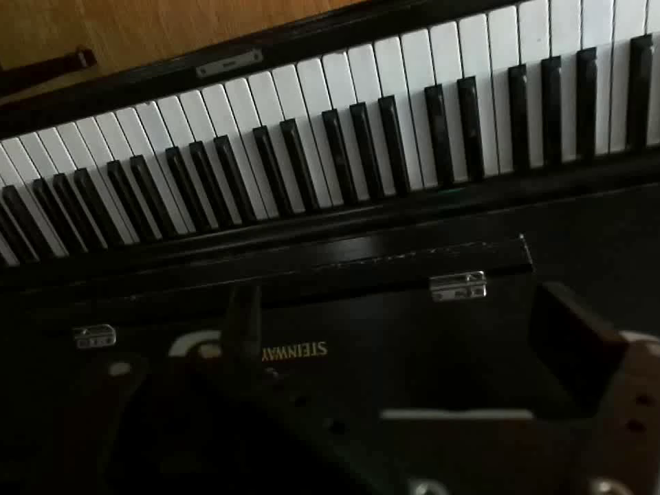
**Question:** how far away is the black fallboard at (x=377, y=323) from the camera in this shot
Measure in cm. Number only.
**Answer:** 42.9

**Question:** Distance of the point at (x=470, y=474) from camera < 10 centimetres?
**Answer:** Yes

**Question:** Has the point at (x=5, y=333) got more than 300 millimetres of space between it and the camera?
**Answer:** Yes

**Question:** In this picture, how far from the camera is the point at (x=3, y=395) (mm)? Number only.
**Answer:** 479

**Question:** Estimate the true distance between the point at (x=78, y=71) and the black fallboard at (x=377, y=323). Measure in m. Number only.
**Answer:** 1.114

